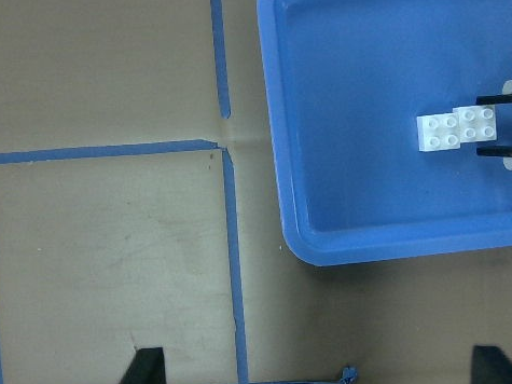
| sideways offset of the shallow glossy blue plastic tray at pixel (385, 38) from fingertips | 80 mm to the right. |
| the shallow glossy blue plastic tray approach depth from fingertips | 318 mm. |
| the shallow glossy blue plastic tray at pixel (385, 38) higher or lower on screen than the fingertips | Higher. |
